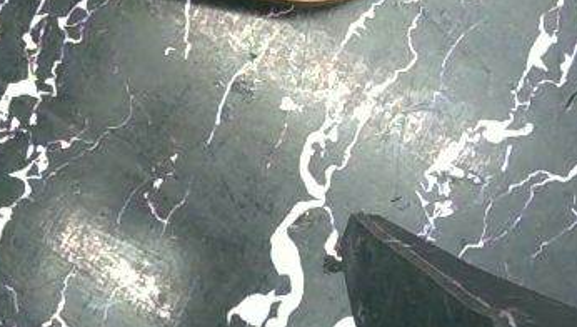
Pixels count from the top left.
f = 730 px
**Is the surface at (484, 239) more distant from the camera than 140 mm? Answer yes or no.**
yes

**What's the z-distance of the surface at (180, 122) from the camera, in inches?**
about 12.4 in

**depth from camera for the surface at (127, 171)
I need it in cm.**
about 31.3 cm

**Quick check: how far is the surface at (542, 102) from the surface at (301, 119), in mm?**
about 102 mm

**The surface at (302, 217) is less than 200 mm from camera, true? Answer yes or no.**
no

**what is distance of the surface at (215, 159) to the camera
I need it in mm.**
about 317 mm

